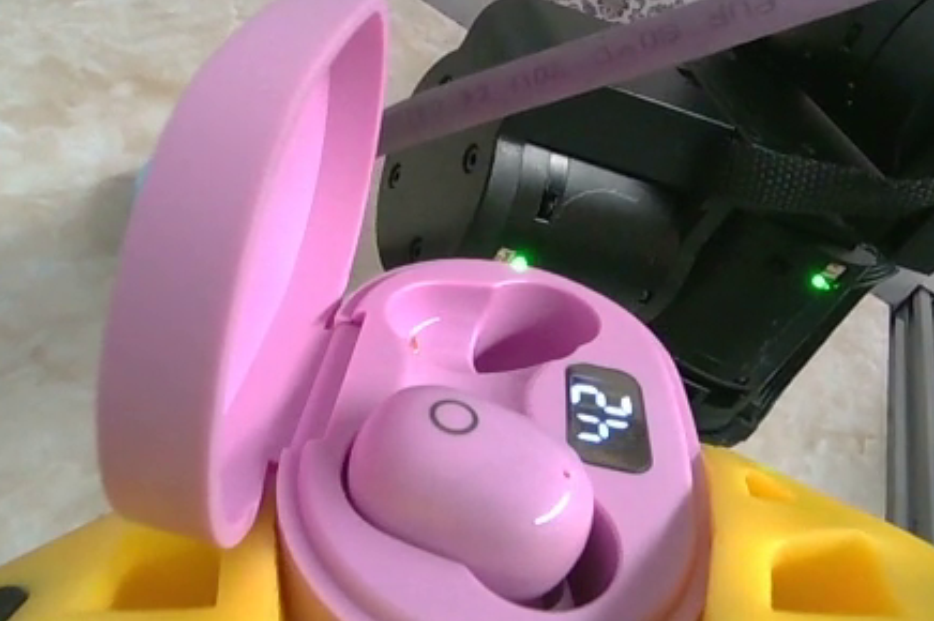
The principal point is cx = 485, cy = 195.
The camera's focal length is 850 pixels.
Q: Relative to the camera, where is the lid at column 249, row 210? Axes are x right, y up, z backward; units are m.
A: [-0.016, -0.001, -0.058]
Q: With the camera at the origin and axes x right, y up, z backward, what are the coordinates of the seated earbud in m?
A: [-0.003, -0.022, -0.068]
Q: What is the position of the small display in m, measured from the camera along the axes x right, y up, z backward?
A: [0.012, -0.022, -0.084]
